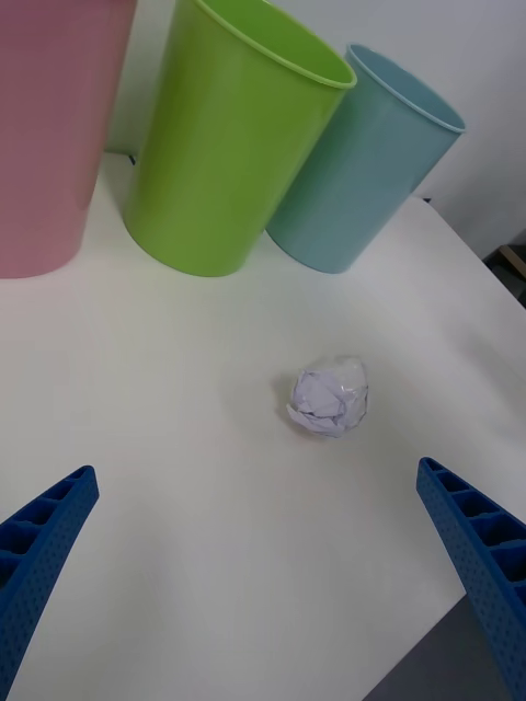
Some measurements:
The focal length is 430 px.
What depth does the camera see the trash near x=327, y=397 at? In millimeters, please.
roughly 368 millimeters
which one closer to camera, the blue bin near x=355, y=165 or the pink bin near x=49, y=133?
the pink bin
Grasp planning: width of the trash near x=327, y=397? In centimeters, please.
roughly 6.7 centimeters
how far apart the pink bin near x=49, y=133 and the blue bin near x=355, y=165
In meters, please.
roughly 0.320 meters
